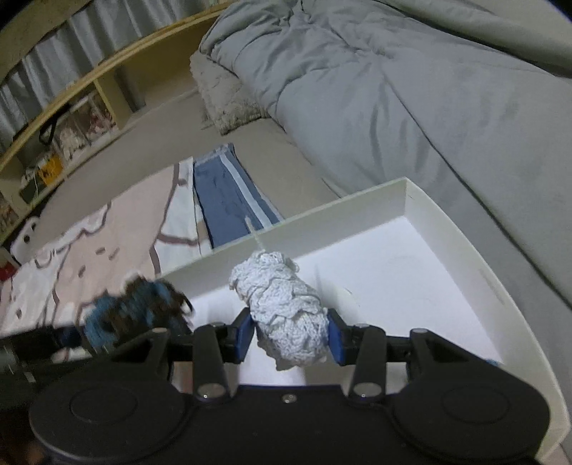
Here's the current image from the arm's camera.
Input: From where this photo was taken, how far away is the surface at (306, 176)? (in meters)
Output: 0.389 meters
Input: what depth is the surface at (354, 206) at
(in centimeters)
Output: 24.6 centimeters
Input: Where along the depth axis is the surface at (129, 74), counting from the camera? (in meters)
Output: 0.823 meters
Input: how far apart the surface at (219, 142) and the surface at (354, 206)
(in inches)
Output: 16.7 inches
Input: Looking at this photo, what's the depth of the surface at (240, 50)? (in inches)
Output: 17.9 inches
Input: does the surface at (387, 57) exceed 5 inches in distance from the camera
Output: yes
